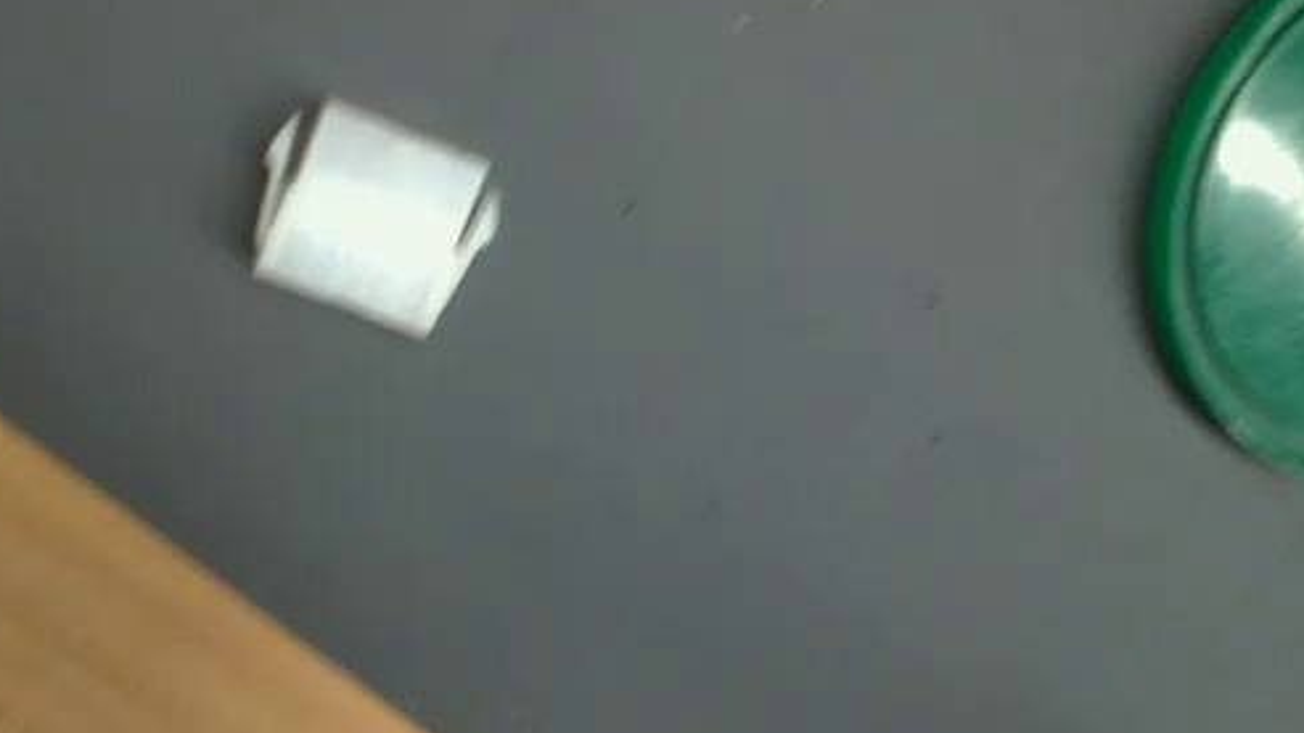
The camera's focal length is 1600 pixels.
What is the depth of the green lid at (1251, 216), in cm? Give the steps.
Actual size ≈ 6.6 cm
Endpoints: (1251, 6), (1251, 451)
Apparent size = 451 - 6 = 445 px
Distance = focal length * actual size / apparent size = 1600 * 6.6 / 445 = 23.7 cm
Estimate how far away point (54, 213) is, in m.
0.213
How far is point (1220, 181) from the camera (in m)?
0.236
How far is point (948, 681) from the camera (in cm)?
25.2
